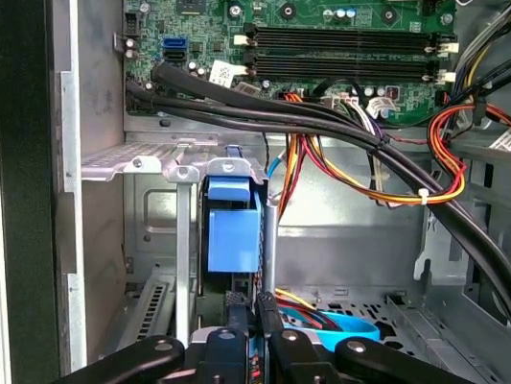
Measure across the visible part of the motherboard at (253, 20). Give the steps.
Real size: about 24.5 cm
Edge pixels: (125, 19), (453, 24)
Size in the image = sqrt((453 - 125)^2 + (24 - 19)^2) = 328 px
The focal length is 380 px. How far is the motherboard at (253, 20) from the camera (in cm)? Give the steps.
Distance from the camera = focal length * real size / size in the image = 380 * 24.5 / 328 = 28.4 cm
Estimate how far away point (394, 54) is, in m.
0.283
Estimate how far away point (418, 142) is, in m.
0.286
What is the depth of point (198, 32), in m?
0.282
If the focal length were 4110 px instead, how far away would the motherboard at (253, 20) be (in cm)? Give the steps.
Distance from the camera = focal length * real size / size in the image = 4110 * 24.5 / 328 = 307.0 cm
